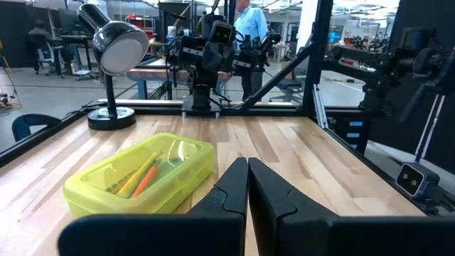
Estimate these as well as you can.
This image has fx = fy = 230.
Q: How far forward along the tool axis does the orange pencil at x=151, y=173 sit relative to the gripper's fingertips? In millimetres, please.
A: about 261 mm
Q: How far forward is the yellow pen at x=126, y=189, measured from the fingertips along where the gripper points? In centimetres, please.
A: about 22.3 cm
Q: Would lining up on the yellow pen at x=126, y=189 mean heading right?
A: no
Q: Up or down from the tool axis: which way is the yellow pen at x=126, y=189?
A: down
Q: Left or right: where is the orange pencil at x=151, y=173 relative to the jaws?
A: left
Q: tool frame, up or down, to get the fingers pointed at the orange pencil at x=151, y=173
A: down
